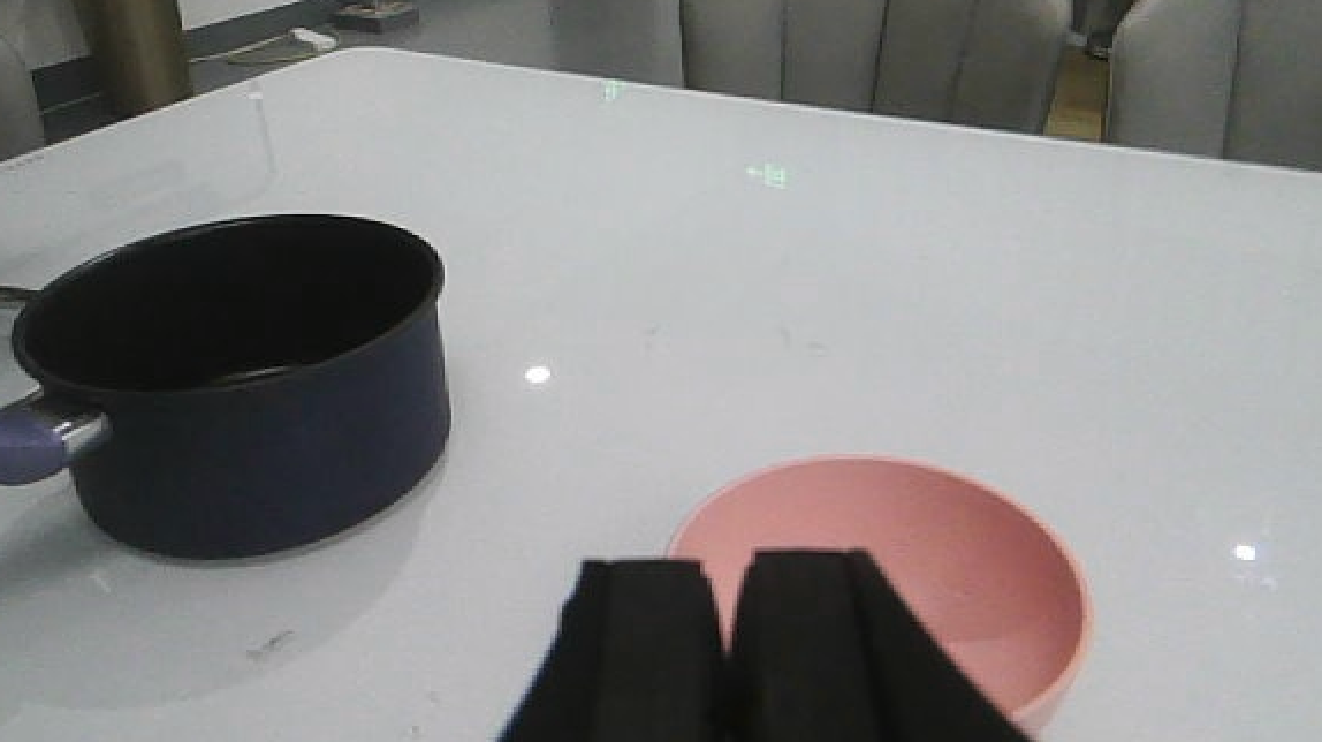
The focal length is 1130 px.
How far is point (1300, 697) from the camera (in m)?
0.397
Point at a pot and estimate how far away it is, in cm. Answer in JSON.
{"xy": [196, 323], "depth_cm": 55.5}
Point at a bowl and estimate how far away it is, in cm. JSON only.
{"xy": [979, 570], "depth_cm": 40.2}
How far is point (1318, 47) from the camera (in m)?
1.184
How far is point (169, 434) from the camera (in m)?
0.422
